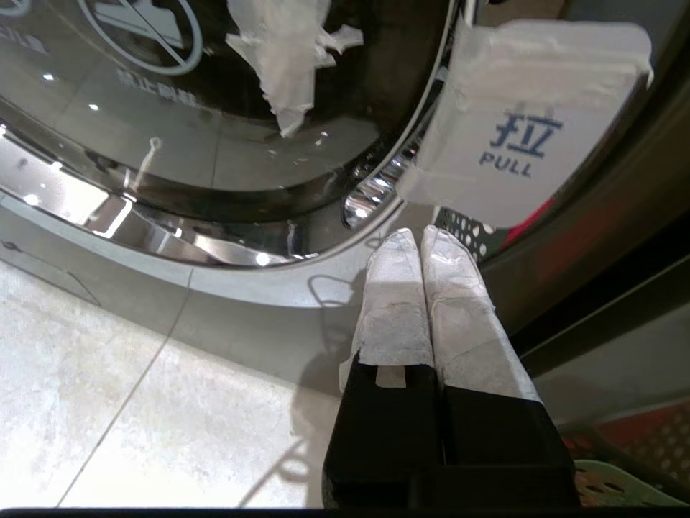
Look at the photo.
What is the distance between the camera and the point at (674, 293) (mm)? roughly 239 millimetres
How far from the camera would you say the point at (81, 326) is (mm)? roughly 690 millimetres
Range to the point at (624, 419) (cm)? roughly 32.3 centimetres
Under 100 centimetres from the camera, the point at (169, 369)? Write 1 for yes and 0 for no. 1
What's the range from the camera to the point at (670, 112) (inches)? roughly 6.3 inches
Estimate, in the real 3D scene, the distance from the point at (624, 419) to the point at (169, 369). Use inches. roughly 22.6 inches
